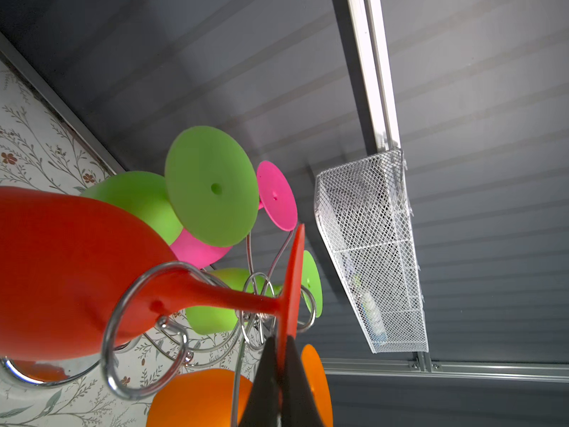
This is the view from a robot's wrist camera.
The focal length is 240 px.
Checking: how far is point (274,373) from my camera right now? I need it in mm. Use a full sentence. The distance from the camera to point (274,373) is 73 mm.
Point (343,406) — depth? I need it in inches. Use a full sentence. Point (343,406) sits 32.0 in from the camera.
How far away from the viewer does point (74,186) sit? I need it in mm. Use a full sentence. Point (74,186) sits 371 mm from the camera.
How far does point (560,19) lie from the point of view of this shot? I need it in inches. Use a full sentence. The distance from the camera to point (560,19) is 10.1 in.
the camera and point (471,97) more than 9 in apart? Yes.
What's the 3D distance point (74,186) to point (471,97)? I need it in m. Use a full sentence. The actual distance between point (74,186) and point (471,97) is close to 0.582 m.
